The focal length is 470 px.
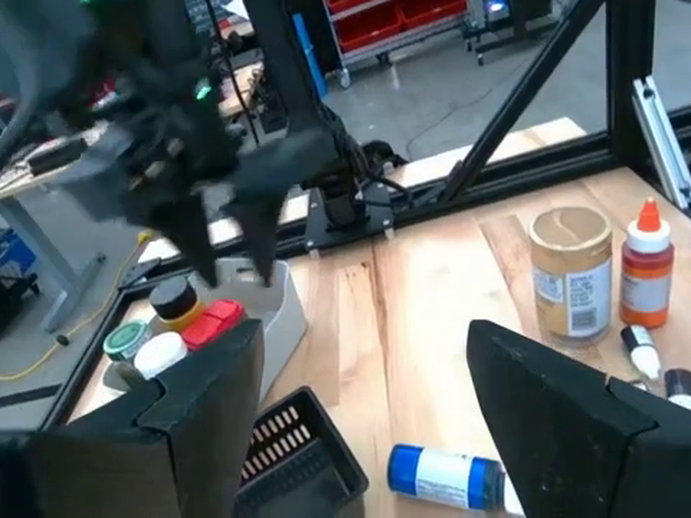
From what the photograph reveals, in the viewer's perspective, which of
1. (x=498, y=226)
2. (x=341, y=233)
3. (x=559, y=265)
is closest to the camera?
(x=559, y=265)

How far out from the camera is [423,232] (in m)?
0.622

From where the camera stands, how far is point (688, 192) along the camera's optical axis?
515 millimetres

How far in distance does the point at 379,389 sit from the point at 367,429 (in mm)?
43

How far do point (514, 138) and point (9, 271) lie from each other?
125.04 inches

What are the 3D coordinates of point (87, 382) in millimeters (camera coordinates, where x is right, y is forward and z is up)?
(-334, 583, -159)

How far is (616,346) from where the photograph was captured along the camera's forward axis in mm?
401

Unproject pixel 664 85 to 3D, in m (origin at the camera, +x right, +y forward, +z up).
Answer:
(1.709, 2.557, 0.931)

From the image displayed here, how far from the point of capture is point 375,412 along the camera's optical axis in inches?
16.57

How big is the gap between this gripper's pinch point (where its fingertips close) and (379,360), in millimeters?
369

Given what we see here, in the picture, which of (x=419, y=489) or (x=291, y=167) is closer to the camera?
(x=291, y=167)

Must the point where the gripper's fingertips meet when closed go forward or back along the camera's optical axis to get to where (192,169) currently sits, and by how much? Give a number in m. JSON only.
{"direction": "forward", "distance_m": 0.174}

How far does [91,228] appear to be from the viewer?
3417mm

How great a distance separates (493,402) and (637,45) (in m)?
0.575

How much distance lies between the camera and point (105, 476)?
0.146 ft

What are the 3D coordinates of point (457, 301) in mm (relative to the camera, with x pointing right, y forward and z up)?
(119, 503, -45)

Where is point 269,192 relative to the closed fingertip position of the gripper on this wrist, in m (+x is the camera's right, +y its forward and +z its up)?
(-0.050, 0.162, 0.059)

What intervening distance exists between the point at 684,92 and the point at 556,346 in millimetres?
2707

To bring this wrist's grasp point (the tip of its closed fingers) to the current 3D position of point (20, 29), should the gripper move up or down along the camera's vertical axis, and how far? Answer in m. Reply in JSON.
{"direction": "up", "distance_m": 0.119}

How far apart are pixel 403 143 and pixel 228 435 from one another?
2980 millimetres

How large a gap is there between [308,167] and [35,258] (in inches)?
136.17

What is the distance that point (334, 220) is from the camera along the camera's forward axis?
2.131 ft

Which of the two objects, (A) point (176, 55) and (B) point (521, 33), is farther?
(B) point (521, 33)

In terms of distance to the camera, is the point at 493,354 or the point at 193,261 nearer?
the point at 493,354

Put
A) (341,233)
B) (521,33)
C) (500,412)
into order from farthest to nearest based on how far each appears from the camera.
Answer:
(521,33) > (341,233) > (500,412)

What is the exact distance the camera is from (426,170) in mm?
744

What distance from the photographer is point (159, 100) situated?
10.41 inches
